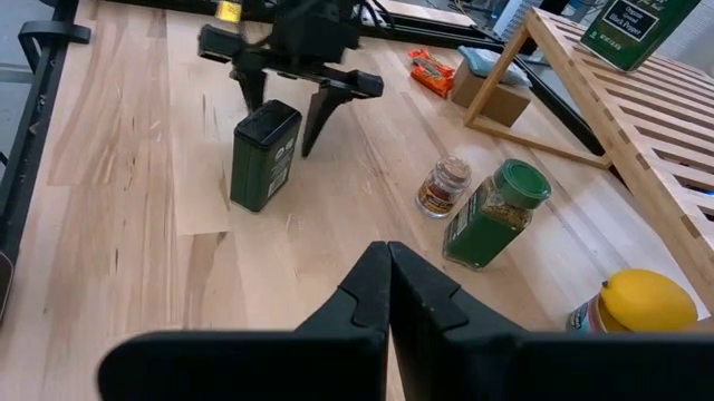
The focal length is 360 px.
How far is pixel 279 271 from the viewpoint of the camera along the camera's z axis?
29.3 cm

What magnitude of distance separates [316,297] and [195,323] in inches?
3.48

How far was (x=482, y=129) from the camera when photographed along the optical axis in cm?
53.4

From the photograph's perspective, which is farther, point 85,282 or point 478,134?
point 478,134

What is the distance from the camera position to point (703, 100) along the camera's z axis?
372 millimetres

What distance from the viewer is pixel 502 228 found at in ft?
1.00

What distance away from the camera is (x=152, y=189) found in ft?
1.01

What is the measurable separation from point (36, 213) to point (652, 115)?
48.7cm

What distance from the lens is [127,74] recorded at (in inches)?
15.45

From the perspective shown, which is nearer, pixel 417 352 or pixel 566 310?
pixel 417 352

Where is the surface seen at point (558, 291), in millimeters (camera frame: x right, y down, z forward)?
(209, 94, 369)

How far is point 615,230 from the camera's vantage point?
18.57 inches

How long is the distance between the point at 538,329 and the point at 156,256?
332mm

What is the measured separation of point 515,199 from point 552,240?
176mm

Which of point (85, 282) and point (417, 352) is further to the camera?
point (85, 282)

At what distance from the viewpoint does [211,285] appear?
269 millimetres

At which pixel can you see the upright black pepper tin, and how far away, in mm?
[264,153], 274 mm

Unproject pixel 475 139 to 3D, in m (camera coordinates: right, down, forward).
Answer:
(0.173, -0.086, 0.515)
